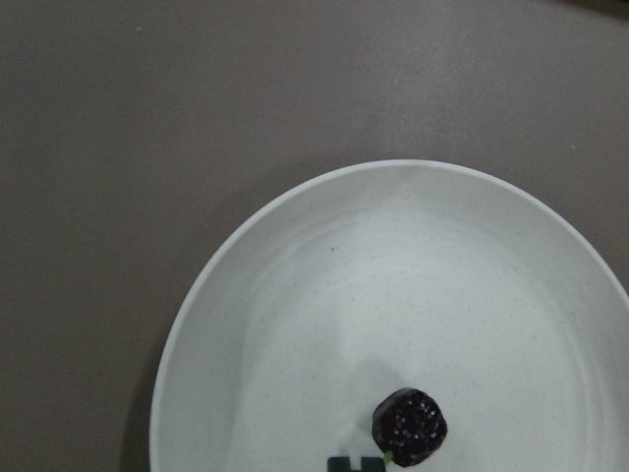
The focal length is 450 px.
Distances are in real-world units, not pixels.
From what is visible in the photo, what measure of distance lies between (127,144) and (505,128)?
7.27 inches

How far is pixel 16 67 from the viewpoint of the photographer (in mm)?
200

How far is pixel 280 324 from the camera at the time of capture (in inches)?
7.44

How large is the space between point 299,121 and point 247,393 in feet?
0.407

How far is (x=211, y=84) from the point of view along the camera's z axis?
0.701ft

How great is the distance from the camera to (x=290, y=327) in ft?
0.623

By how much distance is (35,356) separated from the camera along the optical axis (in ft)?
0.576

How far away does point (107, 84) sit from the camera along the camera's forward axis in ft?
0.674

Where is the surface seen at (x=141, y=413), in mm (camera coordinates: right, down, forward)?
(-68, 70, 177)

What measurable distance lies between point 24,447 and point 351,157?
0.582 ft

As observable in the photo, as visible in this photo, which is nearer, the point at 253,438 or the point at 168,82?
the point at 253,438

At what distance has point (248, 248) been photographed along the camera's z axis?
0.177 m

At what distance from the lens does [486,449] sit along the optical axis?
7.54 inches

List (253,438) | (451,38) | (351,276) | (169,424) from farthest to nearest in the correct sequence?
(451,38)
(351,276)
(253,438)
(169,424)

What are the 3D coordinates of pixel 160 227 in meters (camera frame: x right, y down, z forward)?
(-0.066, -0.003, 0.195)

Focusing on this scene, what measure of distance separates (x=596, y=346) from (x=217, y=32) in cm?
22.6

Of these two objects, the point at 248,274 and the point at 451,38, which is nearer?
the point at 248,274

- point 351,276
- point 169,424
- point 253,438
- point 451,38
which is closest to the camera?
point 169,424

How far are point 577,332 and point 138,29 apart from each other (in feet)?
0.805

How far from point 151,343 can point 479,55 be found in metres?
0.215

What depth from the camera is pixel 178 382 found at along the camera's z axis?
6.36 inches

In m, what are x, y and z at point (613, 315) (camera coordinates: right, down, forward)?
(0.128, 0.035, 0.194)
